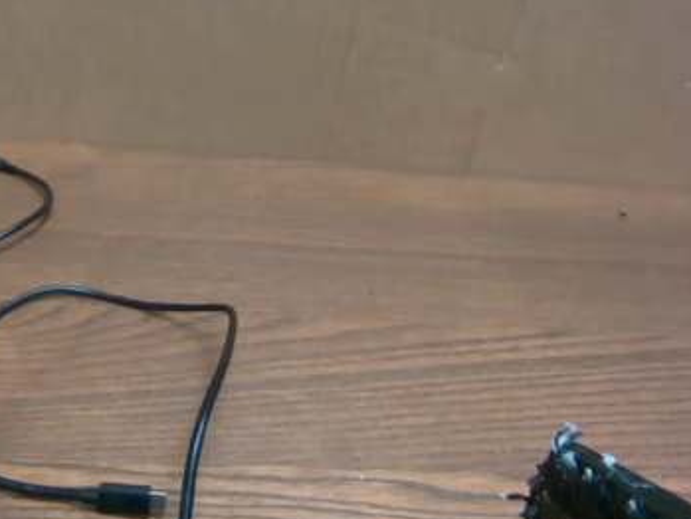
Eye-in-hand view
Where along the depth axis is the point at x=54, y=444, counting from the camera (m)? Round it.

The camera is 0.29 metres from the point at x=54, y=444.

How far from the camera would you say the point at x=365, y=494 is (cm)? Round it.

Its depth is about 31 centimetres.

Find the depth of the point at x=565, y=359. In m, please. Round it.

Looks like 0.44 metres.

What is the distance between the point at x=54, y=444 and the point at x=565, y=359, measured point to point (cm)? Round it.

They're about 31 centimetres apart.

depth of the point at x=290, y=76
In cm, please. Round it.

The point at x=290, y=76 sits about 59 centimetres away.

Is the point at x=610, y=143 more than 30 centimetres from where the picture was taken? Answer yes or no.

Yes

